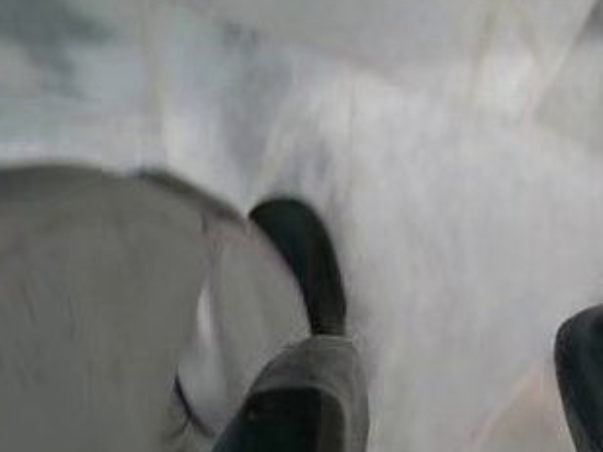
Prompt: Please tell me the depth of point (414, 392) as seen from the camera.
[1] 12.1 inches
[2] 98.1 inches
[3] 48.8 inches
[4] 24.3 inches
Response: [4] 24.3 inches

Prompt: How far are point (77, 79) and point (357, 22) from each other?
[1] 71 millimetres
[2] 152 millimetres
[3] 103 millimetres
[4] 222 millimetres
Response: [4] 222 millimetres

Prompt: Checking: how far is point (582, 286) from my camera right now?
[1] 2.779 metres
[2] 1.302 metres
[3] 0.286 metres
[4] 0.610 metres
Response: [4] 0.610 metres

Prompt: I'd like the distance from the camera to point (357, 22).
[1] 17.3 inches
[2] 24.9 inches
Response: [2] 24.9 inches

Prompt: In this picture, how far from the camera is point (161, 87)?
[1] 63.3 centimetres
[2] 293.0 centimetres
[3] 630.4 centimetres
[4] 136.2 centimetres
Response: [1] 63.3 centimetres

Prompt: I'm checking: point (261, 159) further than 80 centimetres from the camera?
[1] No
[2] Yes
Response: [1] No

